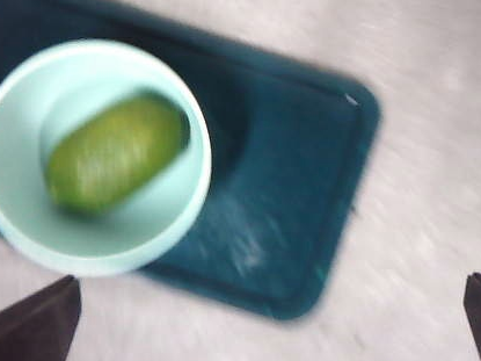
In the photo, is the avocado further right or further left than the bowl at x=7, y=221?
=> right
Assess: is the avocado narrow enough for a finger spread of 2.3 cm? Answer yes or no.
=> no
To drag the avocado across to the bowl at x=7, y=221, does it go up or down in the image?
=> down
